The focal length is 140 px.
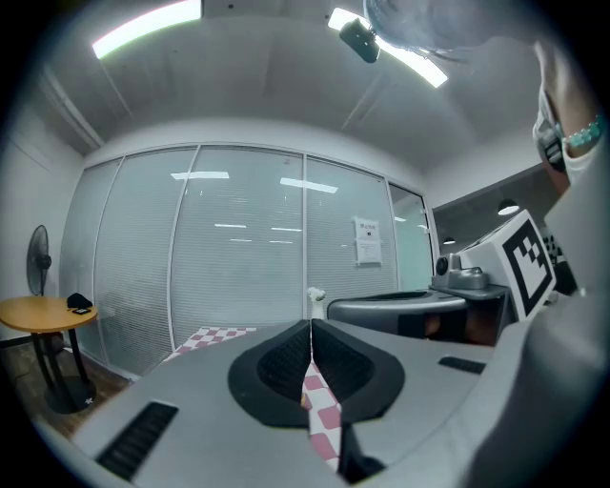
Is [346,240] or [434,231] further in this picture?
[434,231]

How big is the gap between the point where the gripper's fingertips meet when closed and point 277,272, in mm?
1032

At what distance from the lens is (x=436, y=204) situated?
177.7cm

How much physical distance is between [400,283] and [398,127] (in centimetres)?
232.9

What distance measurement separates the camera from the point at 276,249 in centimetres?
113.2

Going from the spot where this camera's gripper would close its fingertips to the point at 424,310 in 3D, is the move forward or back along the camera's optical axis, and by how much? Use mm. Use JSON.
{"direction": "back", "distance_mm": 29}

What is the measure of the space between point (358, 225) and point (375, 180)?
716 millimetres

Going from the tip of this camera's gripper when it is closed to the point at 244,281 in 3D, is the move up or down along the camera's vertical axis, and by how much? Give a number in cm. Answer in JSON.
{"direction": "down", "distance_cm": 21.4}

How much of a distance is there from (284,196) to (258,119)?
1.088m

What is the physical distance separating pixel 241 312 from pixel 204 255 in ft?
1.691

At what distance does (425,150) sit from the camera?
183.1cm

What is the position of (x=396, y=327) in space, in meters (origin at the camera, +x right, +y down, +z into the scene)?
(0.065, 0.059, 0.087)

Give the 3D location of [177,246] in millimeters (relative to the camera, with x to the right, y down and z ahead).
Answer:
(-1019, -1, 905)

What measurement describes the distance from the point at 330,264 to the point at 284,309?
0.536m

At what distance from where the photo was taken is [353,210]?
140.7 cm

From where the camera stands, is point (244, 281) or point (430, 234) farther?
point (430, 234)

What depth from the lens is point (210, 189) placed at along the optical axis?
1.049 metres

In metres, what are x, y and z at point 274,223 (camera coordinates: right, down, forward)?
(-0.267, -0.191, 1.163)

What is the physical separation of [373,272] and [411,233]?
0.919 m

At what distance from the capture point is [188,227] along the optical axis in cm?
95.2

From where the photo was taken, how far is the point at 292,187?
1264 millimetres

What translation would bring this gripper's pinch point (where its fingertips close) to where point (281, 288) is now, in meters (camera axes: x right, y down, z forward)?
(-0.208, 0.276, 0.980)

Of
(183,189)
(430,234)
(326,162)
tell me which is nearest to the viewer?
(183,189)

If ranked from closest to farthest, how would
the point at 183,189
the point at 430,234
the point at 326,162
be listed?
the point at 183,189
the point at 326,162
the point at 430,234

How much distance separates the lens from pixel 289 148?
1.302 meters

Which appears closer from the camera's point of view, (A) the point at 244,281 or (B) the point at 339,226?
(A) the point at 244,281

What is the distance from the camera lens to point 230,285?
98.4 cm
